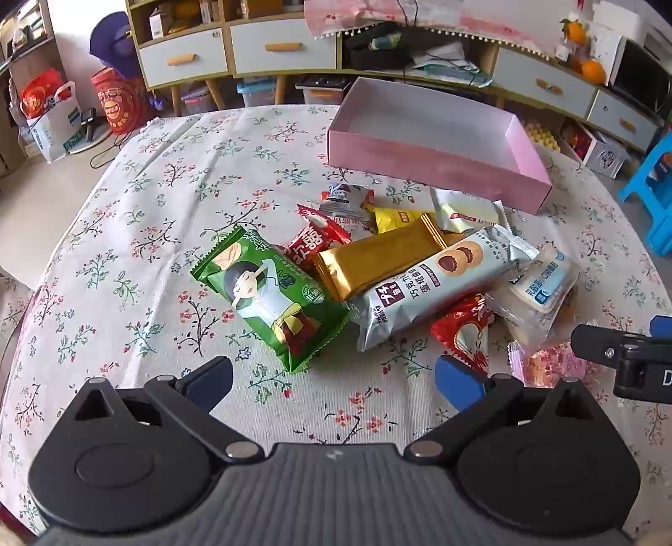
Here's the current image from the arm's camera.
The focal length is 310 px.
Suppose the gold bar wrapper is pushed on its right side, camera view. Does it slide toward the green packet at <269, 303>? yes
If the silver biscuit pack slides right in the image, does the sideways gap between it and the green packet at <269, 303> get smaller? no
